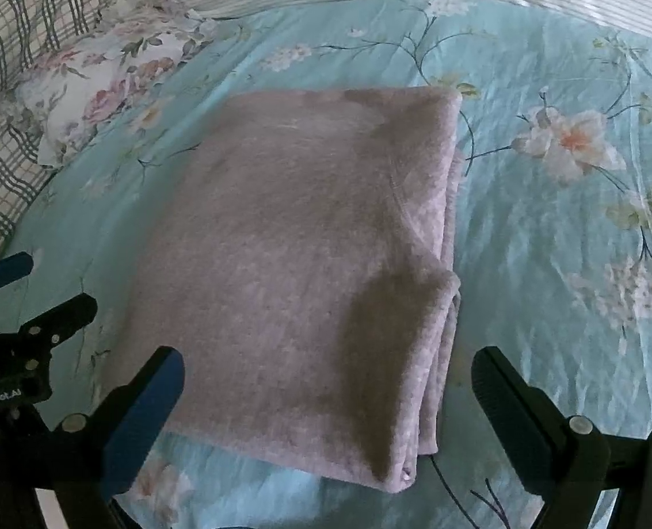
Between the light blue floral bed sheet located at (588, 227) and the spot at (588, 355), which is nearer the lens?
the spot at (588, 355)
Between the spot at (265, 499) and the spot at (447, 485), which is nearer the lens?
the spot at (447, 485)
Between the spot at (100, 268) and the spot at (534, 138), which is nearer the lens?
the spot at (534, 138)
Between the spot at (29, 194) and the spot at (588, 360), which is nearer the lens?
the spot at (588, 360)
Compute the norm of the vector from the light blue floral bed sheet located at (588, 227) to the spot at (588, 360). I need it in meters.
0.100 m
Could you tell me how far apart the spot at (100, 268) and the spot at (265, 499) really are (meters)?
0.290 m
